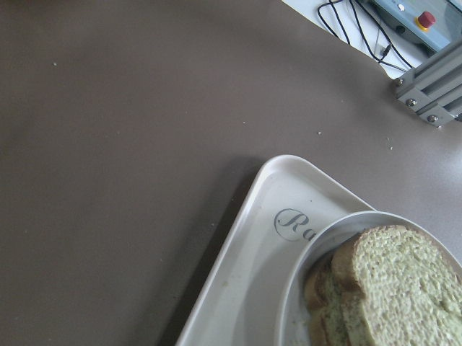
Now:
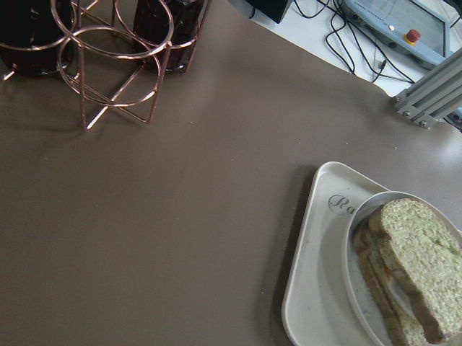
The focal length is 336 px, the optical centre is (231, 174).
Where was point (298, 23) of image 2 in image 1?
out of view
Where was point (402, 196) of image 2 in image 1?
[393, 221]
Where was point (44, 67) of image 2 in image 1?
out of view
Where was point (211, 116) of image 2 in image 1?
[96, 60]
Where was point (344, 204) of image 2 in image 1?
[301, 224]
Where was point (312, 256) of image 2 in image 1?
[230, 311]
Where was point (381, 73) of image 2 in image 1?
[383, 60]
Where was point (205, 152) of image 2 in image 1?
[66, 114]
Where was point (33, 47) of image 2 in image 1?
out of view
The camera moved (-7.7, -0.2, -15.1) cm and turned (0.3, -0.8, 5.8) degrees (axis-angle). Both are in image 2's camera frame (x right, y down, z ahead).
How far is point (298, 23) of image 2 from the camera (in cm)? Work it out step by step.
Same point in image 1: out of view, so can't triangulate
Depth ≈ 70.8 cm
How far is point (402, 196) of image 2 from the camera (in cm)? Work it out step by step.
Same point in image 1: (393, 221)
Lens distortion: small
With the camera's turn undone = (393, 221) rotated by (-0.3, 0.8, -5.8) degrees = (403, 206)
Disparity in y = 206 - 196 = 10 px
Pixels from centre = 206 - 174 = 32 px
Depth = (focal length · move down - pixels from centre · move ahead) / disparity = (336 · (-0.2) - 32 · (-15.1)) / 10 = (-67.2 - (-483.2)) / 10 = 416 / 10 = 41.6 cm
